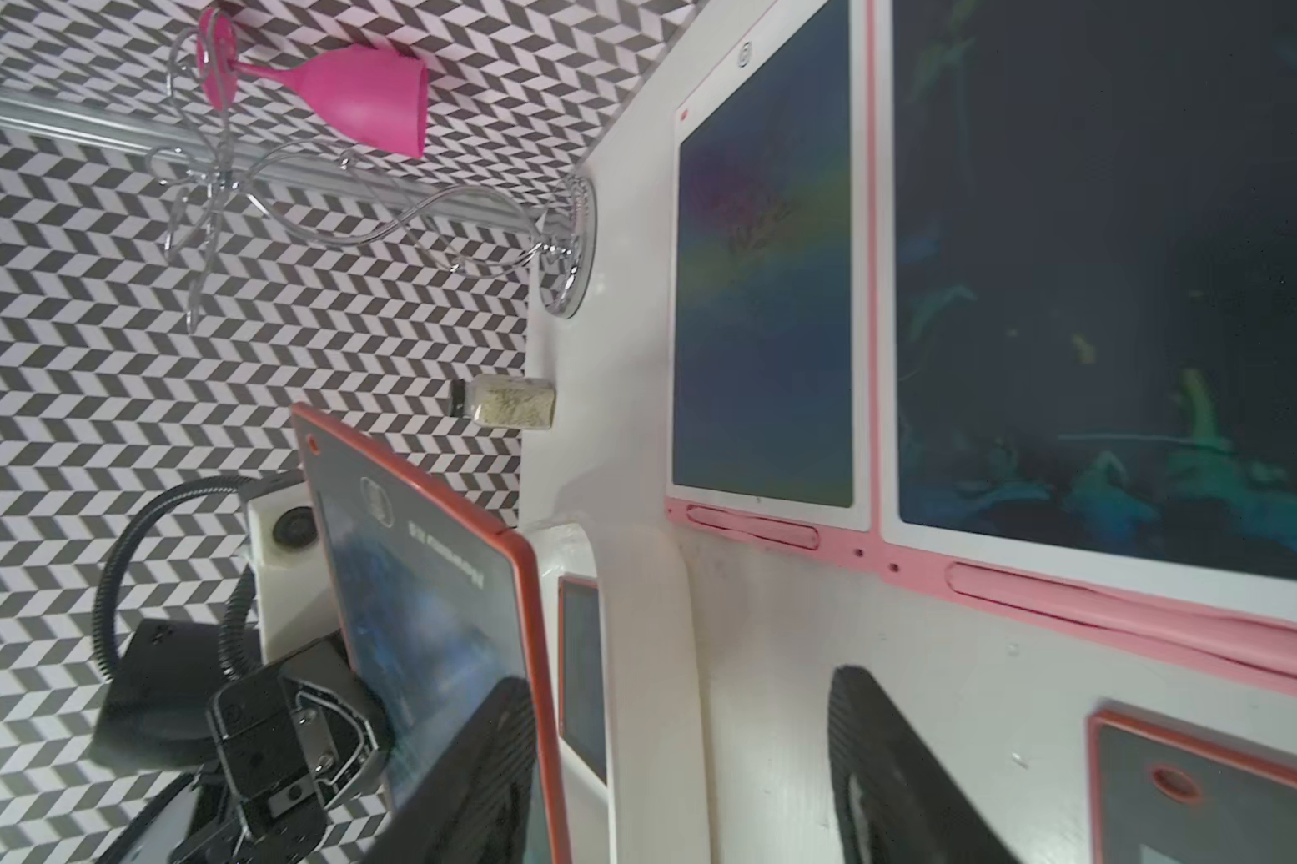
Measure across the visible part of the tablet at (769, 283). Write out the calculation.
Actual span: about 27.9 cm
Edges: (769, 9), (769, 539)
Span in pixels = 539 - 9 = 530 px
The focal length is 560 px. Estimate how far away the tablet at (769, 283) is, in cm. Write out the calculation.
Depth = focal length * actual span / span in pixels = 560 * 27.9 / 530 = 29.5 cm
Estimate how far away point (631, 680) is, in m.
0.320
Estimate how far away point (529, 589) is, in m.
0.109
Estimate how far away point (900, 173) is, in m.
0.231
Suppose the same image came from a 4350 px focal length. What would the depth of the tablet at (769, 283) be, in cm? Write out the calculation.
Depth = focal length * actual span / span in pixels = 4350 * 27.9 / 530 = 229.0 cm
